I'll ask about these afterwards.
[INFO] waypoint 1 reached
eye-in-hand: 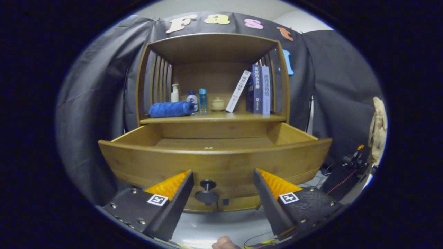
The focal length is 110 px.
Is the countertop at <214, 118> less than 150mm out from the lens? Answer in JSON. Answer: {"estimate": false}
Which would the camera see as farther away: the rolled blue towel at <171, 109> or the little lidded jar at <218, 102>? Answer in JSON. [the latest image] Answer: {"estimate": "little lidded jar"}
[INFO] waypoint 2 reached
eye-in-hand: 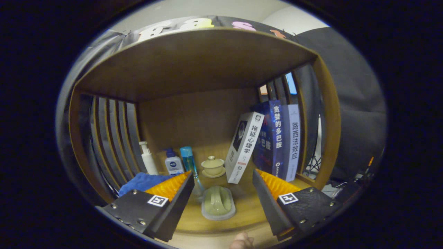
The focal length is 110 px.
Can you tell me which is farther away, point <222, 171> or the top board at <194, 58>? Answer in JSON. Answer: {"estimate": "point <222, 171>"}
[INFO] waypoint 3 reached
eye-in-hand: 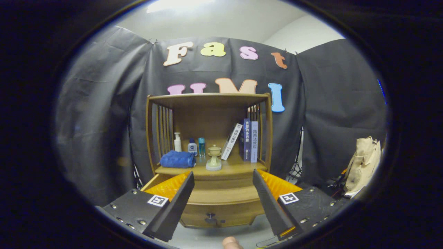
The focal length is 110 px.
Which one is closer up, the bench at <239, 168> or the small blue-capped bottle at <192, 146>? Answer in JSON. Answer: {"estimate": "bench"}
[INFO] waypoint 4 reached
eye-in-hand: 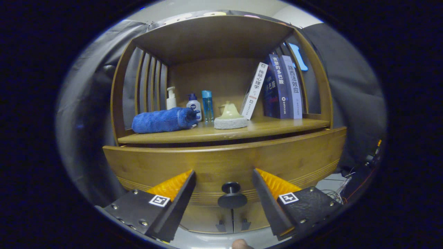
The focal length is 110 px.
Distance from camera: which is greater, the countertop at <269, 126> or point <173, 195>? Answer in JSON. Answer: {"estimate": "countertop at <269, 126>"}
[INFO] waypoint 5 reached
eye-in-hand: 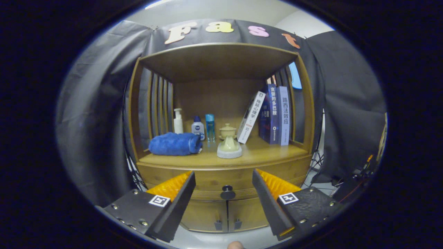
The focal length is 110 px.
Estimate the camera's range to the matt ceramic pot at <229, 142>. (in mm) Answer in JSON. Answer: {"estimate_mm": 328}
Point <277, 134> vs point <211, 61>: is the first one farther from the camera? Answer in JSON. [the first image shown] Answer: {"estimate": false}
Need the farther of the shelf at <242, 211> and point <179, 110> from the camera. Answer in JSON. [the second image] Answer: {"estimate": "point <179, 110>"}
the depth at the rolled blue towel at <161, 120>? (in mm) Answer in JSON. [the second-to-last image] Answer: {"estimate_mm": 240}
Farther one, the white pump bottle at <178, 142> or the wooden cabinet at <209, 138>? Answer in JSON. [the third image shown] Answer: {"estimate": "wooden cabinet"}
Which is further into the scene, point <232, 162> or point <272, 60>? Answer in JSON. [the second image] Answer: {"estimate": "point <232, 162>"}
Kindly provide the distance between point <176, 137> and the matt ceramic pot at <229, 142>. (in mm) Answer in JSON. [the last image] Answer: {"estimate_mm": 181}
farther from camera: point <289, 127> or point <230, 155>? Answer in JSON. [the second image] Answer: {"estimate": "point <230, 155>"}
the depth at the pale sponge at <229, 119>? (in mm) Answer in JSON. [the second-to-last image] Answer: {"estimate_mm": 226}
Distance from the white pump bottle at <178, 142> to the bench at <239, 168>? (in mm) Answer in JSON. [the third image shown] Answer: {"estimate_mm": 422}
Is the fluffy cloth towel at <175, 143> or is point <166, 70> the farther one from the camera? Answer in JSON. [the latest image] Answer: {"estimate": "point <166, 70>"}
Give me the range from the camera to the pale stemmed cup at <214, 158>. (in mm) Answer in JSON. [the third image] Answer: {"estimate_mm": 530}
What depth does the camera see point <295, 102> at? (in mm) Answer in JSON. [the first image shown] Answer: {"estimate_mm": 800}
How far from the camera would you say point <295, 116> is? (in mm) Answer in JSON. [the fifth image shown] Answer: {"estimate_mm": 368}
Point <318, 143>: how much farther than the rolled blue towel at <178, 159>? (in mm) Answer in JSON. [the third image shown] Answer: {"estimate_mm": 375}
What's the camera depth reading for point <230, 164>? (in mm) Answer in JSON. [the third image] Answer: {"estimate_mm": 590}
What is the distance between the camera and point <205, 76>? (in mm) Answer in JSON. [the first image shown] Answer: {"estimate_mm": 628}
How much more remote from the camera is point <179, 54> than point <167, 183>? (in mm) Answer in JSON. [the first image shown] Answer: {"estimate_mm": 340}
